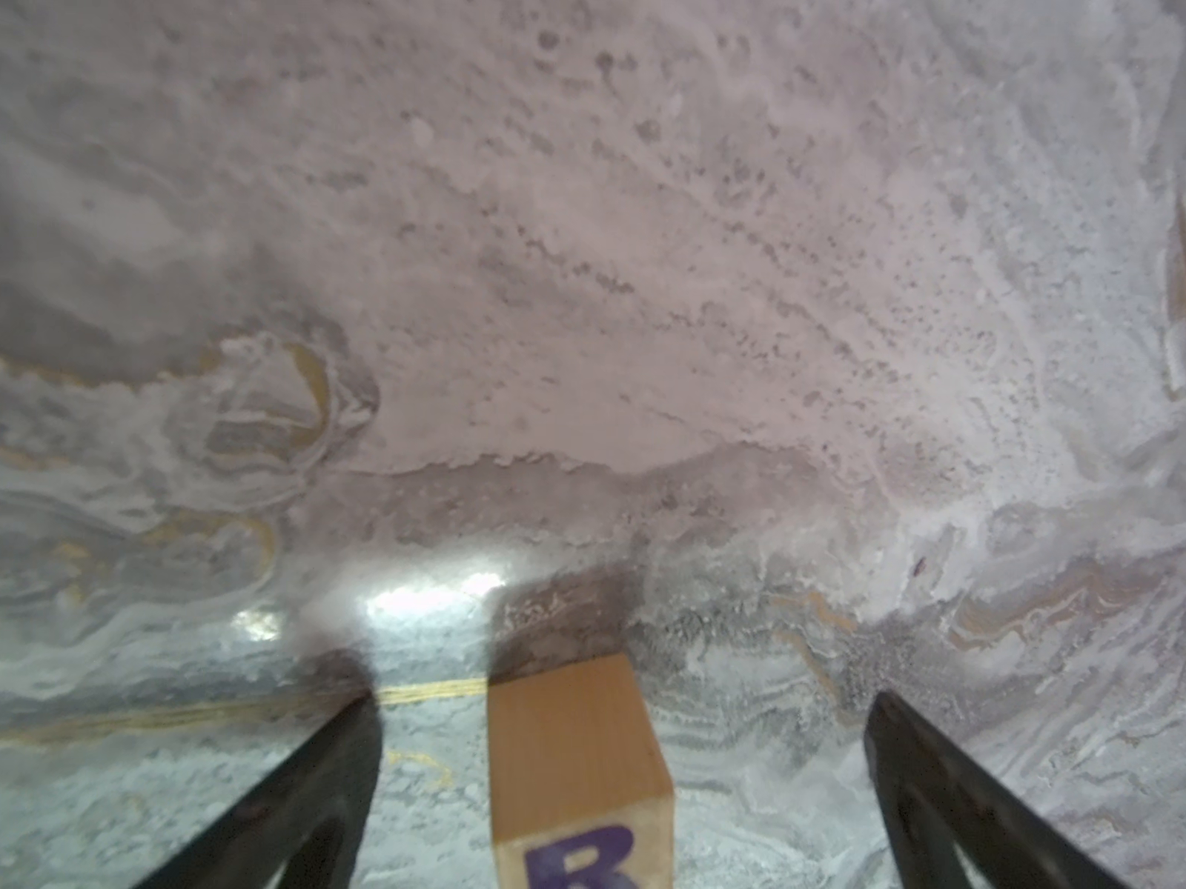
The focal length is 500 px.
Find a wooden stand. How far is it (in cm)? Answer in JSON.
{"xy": [582, 791], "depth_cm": 8.2}
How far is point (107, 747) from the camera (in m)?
0.084
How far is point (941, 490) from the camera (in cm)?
11.9
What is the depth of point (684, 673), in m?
0.115
